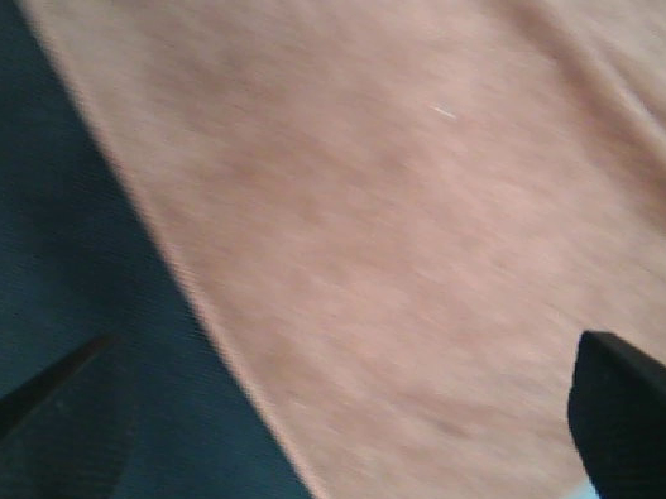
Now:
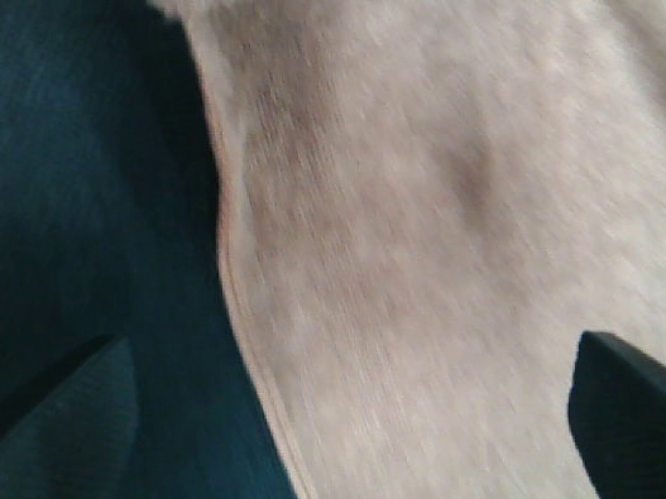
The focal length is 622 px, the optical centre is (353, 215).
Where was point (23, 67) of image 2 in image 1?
out of view
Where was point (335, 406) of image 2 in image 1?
out of view
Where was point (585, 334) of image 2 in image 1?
on the gripper
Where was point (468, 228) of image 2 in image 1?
out of view
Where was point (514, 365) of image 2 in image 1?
out of view
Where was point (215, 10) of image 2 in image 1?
out of view
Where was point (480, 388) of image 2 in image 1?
out of view
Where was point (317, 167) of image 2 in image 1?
out of view
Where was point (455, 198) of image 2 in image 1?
out of view
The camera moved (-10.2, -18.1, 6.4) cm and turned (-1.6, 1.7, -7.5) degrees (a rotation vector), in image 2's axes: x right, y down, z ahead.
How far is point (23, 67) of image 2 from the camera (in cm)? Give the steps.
In image 1: out of view, so can't triangulate
Depth ≈ 13.0 cm
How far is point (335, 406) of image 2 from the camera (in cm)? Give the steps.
In image 1: out of view, so can't triangulate
Depth ≈ 16.0 cm
